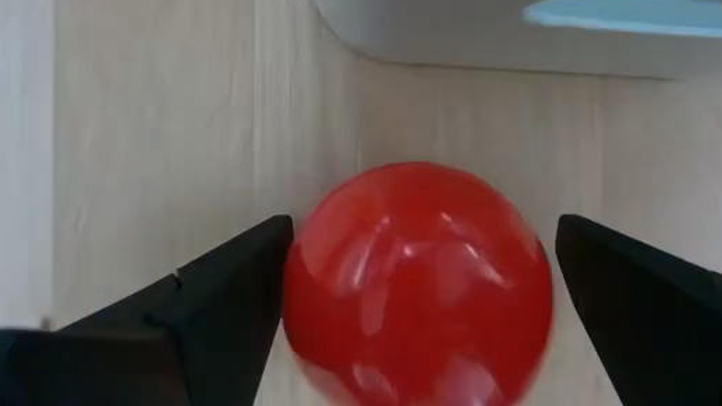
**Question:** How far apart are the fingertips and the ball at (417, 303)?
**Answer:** 0.031m

